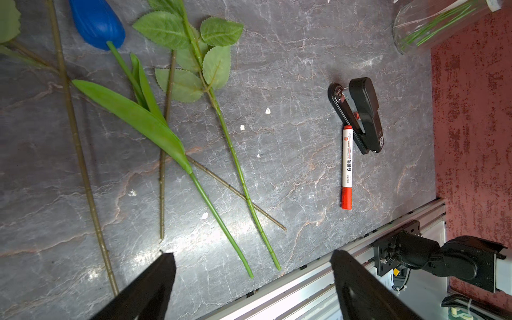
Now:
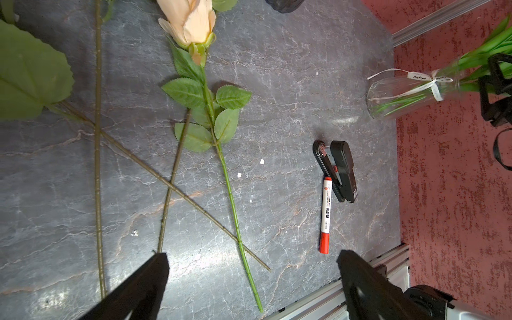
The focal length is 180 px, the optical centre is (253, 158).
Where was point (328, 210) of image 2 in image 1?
[349, 162]
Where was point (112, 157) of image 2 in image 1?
[93, 112]
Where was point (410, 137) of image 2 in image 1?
[449, 74]
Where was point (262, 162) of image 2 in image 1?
[267, 111]
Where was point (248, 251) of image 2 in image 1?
[259, 210]
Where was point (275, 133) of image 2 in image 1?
[280, 77]
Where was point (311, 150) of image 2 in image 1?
[325, 96]
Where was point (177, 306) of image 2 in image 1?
[189, 265]
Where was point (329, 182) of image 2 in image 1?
[349, 130]
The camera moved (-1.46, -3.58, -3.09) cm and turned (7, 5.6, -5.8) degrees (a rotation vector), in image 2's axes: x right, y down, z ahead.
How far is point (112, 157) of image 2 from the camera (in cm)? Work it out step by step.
Same point in image 1: (93, 112)
Lens distortion: small
Without the rotation = (93, 112) rotated by (-7, -5.6, 5.8) degrees = (69, 114)
Parallax in x = 69 - 112 = -43 px
Pixels from centre = 69 - 253 = -184 px
Depth = (focal length * move right - pixels from centre * move ahead) / parallax = (180 * (-1.46) - (-184) * (-3.09)) / (-43) = (-262.8 - 568.56) / (-43) = -831.36 / (-43) = 19.3 cm
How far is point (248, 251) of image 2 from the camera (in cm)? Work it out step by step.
Same point in image 1: (259, 210)
Lens distortion: small, but non-square pixels can throw off triangulation
Estimated depth: about 27.3 cm
